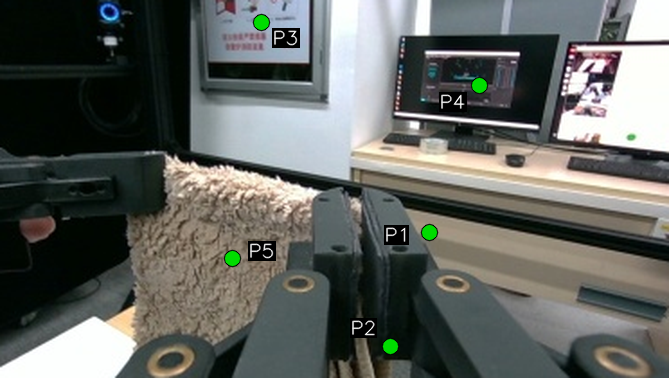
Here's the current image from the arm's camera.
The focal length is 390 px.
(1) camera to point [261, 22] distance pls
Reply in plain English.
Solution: Roughly 1.49 m.
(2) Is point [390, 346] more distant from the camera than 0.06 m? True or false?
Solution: True.
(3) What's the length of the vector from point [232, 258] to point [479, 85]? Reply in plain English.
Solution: ~1.63 m
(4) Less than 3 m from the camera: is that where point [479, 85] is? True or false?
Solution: True.
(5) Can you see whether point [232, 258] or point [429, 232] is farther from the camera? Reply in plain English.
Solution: Point [429, 232] is further away.
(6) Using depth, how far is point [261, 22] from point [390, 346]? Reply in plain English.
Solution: Around 1.58 m, point to point.
